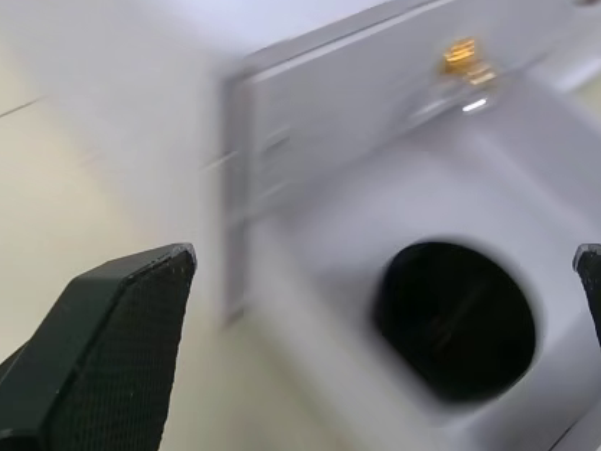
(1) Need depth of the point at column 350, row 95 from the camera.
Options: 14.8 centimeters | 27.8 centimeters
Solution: 14.8 centimeters
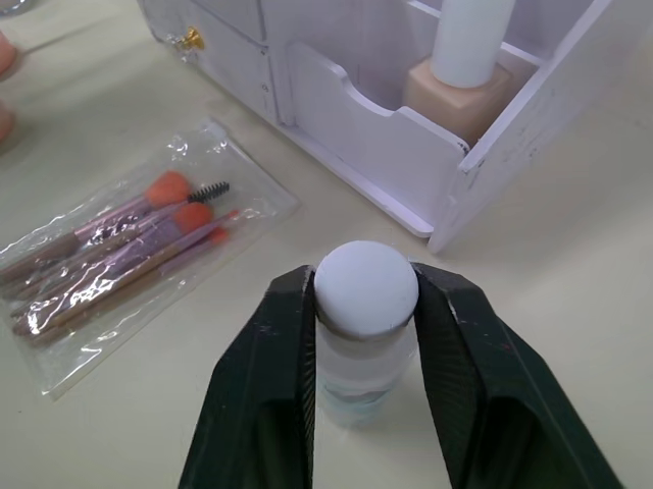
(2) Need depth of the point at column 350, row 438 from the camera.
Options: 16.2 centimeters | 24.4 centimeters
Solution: 16.2 centimeters
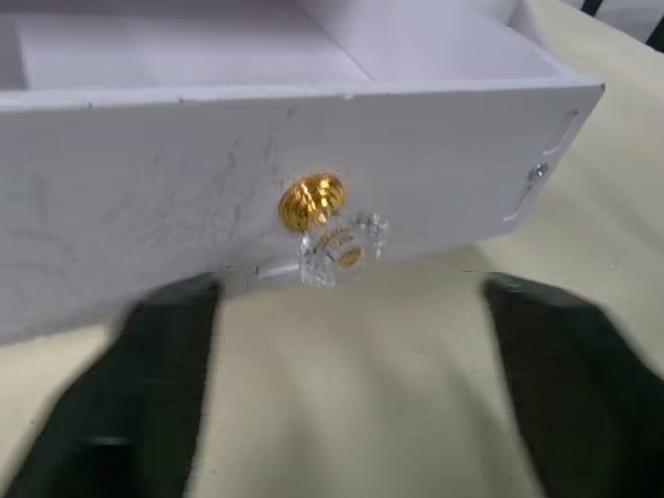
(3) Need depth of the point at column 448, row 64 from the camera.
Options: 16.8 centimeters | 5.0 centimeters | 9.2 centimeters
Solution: 16.8 centimeters
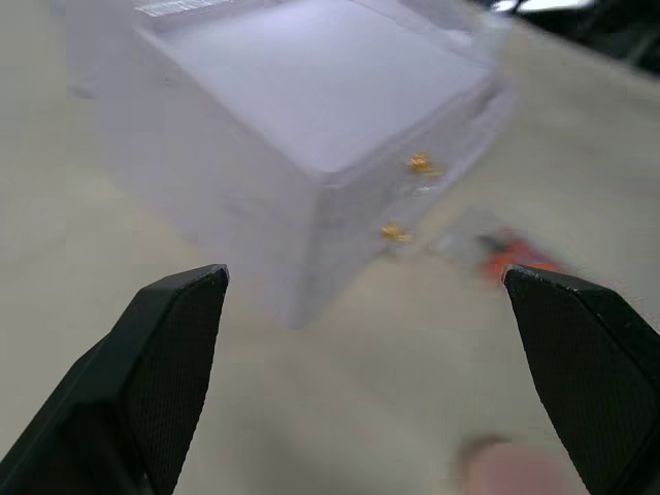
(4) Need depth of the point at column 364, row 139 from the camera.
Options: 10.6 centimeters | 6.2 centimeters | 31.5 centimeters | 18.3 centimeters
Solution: 18.3 centimeters
